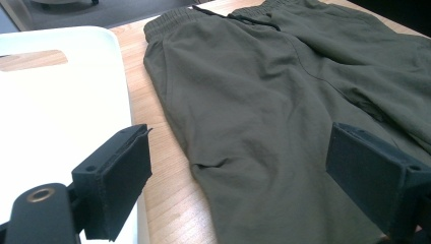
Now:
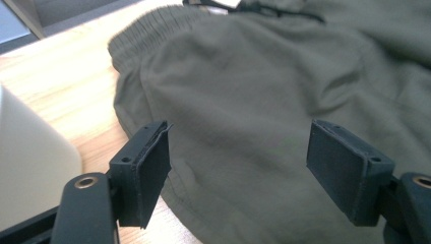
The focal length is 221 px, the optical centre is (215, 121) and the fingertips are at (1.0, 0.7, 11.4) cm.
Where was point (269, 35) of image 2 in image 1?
[243, 31]
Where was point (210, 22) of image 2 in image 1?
[209, 19]
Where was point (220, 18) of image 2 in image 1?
[215, 18]
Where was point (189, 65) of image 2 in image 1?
[193, 40]
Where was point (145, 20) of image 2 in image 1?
[170, 14]
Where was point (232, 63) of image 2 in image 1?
[218, 44]
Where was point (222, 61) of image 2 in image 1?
[213, 42]
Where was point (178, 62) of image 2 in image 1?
[186, 38]
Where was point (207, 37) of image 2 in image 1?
[206, 26]
